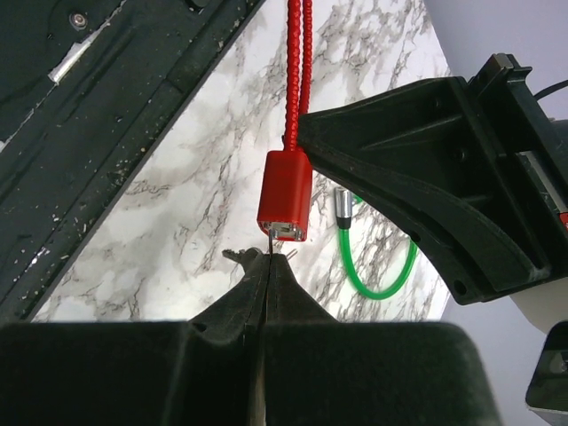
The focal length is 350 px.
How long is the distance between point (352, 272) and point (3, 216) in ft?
1.381

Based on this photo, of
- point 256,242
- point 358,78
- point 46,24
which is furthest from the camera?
point 358,78

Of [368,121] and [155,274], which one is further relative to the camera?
[155,274]

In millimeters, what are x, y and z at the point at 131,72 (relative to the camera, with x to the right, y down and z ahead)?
(-133, -123, 298)

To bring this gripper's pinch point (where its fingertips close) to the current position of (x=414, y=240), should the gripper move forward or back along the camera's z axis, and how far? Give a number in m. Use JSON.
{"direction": "forward", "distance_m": 0.028}

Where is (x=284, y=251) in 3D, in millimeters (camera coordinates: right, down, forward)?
(-2, 46, 441)

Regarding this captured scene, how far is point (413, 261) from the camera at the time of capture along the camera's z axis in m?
0.637

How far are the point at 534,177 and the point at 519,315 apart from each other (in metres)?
0.709

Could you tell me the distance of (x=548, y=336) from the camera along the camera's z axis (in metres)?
0.151

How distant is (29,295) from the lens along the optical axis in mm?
273

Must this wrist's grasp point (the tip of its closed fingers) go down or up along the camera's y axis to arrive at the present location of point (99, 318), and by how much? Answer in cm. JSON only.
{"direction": "down", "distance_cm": 7.3}

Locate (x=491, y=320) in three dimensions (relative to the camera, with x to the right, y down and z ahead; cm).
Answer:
(43.0, 22.2, 72.4)

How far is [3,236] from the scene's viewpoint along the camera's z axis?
25.7 cm

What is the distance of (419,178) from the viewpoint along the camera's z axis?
156mm

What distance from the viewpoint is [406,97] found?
16.8 centimetres

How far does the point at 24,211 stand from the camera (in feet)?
0.863

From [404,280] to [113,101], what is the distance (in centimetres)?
53.1

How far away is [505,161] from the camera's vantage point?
0.472 ft

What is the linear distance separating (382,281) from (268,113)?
358mm

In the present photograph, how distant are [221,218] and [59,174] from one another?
0.504 feet

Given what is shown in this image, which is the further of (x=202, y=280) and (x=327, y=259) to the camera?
(x=327, y=259)

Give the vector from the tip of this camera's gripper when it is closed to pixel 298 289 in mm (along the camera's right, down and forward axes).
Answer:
(10, 2, -49)

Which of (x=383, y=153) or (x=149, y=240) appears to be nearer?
(x=383, y=153)

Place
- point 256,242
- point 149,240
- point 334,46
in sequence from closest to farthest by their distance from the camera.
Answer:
1. point 149,240
2. point 256,242
3. point 334,46

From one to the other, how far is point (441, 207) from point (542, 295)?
6.2 centimetres

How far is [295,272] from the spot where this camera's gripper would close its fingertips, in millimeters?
317

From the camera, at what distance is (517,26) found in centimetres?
56.9
